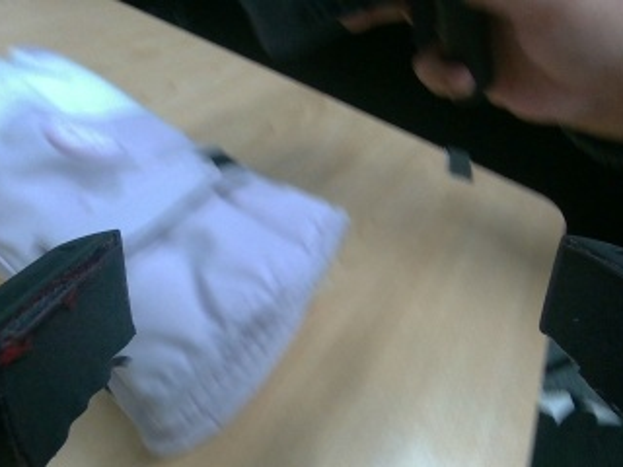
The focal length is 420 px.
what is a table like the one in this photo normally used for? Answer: putting things on or working at
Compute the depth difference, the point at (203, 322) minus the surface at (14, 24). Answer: -0.247 m.
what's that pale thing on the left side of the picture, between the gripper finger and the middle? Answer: it's a piece of white fabric, maybe a garment, though it's blurry.
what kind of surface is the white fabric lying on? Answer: it's lying on a light wood-coloured tabletop.
